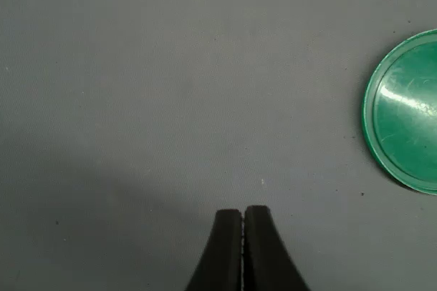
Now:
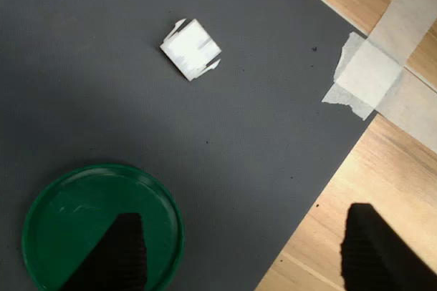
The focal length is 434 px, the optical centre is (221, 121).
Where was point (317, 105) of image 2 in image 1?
out of view
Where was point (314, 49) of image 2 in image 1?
out of view
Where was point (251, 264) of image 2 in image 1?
out of view
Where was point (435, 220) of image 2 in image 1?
out of view
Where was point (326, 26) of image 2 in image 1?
out of view
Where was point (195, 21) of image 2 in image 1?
out of view
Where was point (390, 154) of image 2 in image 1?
out of view
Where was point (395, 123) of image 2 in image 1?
out of view
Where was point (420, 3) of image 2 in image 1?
out of view
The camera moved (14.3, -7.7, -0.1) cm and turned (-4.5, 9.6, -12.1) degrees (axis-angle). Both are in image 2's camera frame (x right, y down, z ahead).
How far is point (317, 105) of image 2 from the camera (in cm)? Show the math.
Match in image 1: out of view, so can't triangulate
Depth by eye ≈ 25.9 cm
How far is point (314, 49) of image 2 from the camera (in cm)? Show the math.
Match in image 1: out of view, so can't triangulate
Depth by eye ≈ 25.7 cm
